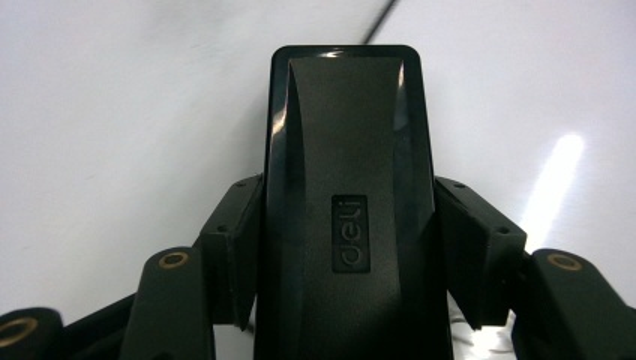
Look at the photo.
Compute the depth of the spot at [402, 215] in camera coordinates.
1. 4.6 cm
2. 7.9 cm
2.

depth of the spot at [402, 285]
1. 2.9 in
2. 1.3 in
1.

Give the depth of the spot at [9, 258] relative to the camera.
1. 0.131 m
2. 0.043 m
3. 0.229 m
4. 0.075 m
1.

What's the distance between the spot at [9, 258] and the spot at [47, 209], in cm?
2.3 cm.

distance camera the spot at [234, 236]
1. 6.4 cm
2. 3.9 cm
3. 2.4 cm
1.

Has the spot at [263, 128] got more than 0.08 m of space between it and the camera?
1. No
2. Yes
2.

